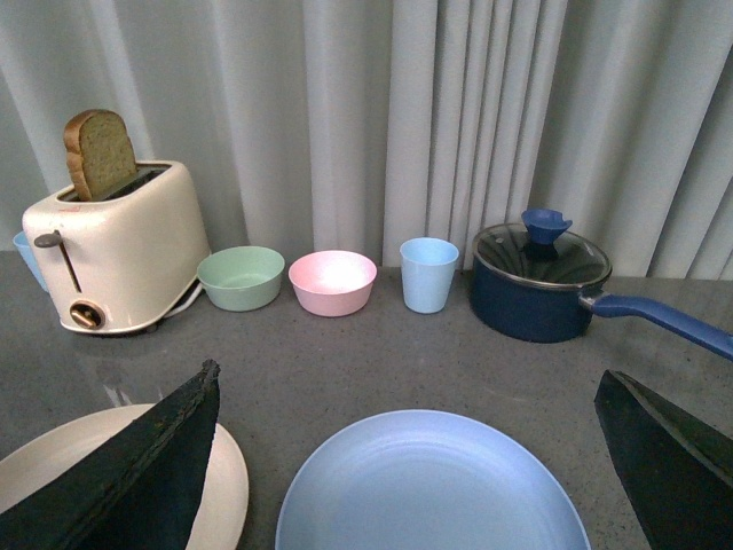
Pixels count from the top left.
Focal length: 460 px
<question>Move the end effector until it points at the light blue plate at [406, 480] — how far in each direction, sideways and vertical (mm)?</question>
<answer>Right 24 millimeters, down 269 millimeters.</answer>
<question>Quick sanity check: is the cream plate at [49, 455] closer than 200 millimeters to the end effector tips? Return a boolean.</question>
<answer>False</answer>
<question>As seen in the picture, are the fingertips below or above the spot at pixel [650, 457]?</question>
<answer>Above.</answer>
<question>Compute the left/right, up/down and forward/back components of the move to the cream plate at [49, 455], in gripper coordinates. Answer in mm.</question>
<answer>Left 279 millimeters, down 253 millimeters, forward 182 millimeters.</answer>
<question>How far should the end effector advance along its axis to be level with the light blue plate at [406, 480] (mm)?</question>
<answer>172 millimeters.</answer>
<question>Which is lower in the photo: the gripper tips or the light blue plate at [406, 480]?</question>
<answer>The light blue plate at [406, 480].</answer>
